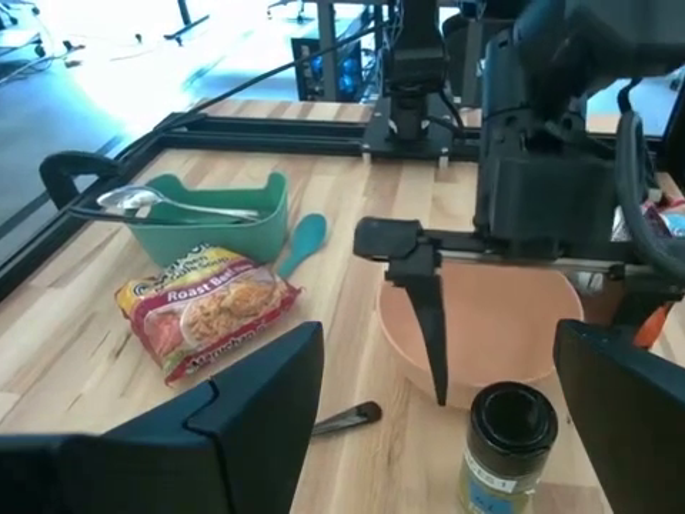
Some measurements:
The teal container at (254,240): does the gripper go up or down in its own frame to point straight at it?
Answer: down
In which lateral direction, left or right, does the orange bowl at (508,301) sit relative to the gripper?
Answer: right
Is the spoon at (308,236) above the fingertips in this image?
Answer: yes
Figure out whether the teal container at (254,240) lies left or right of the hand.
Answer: left
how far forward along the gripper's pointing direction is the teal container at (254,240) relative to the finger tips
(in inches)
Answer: 13.3 in
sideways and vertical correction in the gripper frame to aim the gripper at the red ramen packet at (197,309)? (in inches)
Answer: 7.0 in to the left, then 4.2 in down
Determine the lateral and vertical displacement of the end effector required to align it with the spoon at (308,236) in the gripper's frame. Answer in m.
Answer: 0.118 m to the left, then 0.092 m down
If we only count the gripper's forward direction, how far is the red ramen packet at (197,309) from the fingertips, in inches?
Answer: 9.4 in
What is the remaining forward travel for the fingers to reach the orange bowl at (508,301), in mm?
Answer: 264 mm
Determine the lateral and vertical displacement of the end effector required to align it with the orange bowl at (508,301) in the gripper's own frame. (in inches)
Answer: 3.0 in to the right, then 4.4 in down
